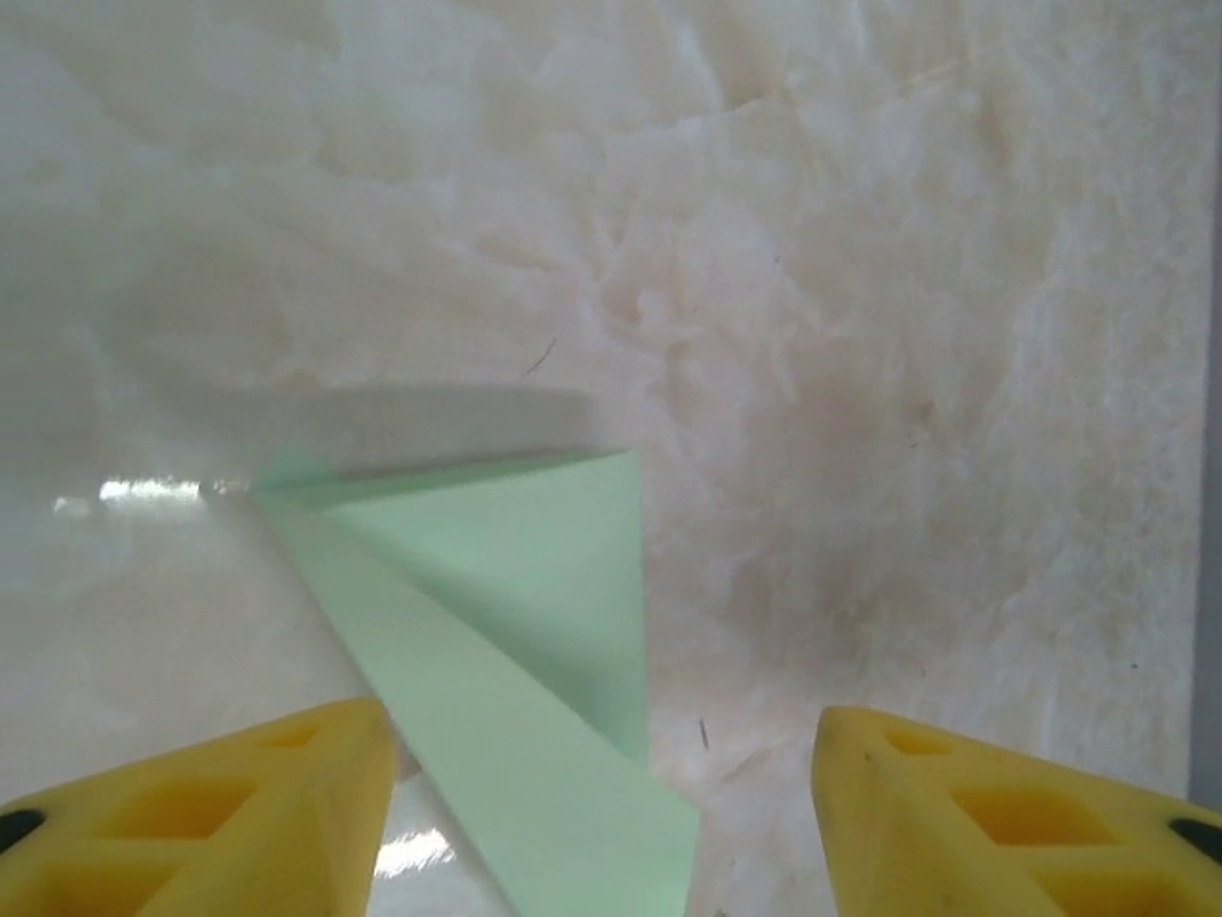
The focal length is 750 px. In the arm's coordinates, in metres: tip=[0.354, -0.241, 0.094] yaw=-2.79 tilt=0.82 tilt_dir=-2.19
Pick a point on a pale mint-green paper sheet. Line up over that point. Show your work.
Pale mint-green paper sheet: pixel (478, 587)
Going straight down, the gripper lands at: (350, 623)
Offset right in the image ≈ 0.010 m
Offset up in the image ≈ 0.011 m
Image right, in the arm's axes = (cos(yaw), sin(yaw)) = (cos(-2.79), sin(-2.79)) = (-0.939, -0.344)
Image up, in the arm's axes = (-sin(yaw), cos(yaw)) = (0.344, -0.939)
Move = offset right × image right + offset up × image up = 0.010 × (-0.939, -0.344) + 0.011 × (0.344, -0.939) = (-0.006, -0.014) m
Target = tip + move = (0.354, -0.241) + (-0.006, -0.014) = (0.348, -0.255) m
Distance to move = √((-0.006)² + (-0.014)²) = 0.015 m
Lined up to begin with (within 0.02 m)? 0.015 < 0.02, so yes
